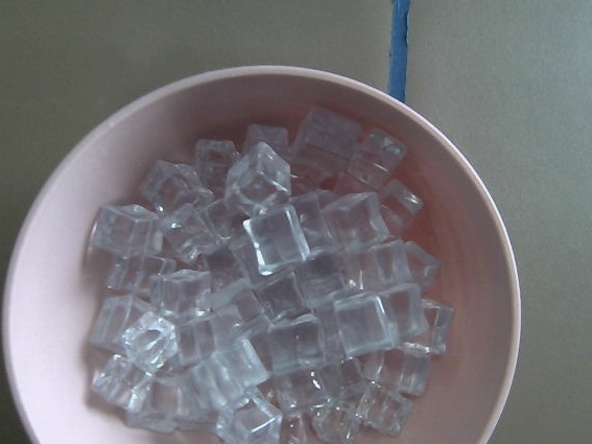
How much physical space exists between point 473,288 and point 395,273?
36 mm

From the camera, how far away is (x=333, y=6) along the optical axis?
281mm

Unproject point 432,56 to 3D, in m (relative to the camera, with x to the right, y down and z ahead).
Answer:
(0.081, -0.098, 0.286)

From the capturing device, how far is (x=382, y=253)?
0.223 metres

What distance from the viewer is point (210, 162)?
0.237m

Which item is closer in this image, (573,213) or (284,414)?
(284,414)

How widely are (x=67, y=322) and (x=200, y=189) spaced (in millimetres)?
85

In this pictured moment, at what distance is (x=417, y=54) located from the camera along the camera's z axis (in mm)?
285

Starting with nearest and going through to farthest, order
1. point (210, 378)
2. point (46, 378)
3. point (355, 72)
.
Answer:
point (46, 378)
point (210, 378)
point (355, 72)

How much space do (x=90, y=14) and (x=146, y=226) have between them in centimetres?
13.7

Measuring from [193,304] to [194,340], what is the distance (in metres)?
0.017

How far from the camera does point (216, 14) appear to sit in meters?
0.278

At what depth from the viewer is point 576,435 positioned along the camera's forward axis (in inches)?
11.90

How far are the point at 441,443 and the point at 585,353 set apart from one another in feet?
0.466

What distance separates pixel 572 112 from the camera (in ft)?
0.958

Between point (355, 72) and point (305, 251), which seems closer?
point (305, 251)

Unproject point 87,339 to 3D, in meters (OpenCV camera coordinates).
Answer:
(-0.099, 0.055, 0.231)

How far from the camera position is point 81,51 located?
275 millimetres

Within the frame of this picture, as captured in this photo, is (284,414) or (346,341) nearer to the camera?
(346,341)

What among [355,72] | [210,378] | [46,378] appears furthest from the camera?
[355,72]

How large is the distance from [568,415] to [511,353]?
15.0 cm

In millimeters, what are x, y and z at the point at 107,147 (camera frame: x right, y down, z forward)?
(-74, -29, 191)

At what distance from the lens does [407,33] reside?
0.932ft
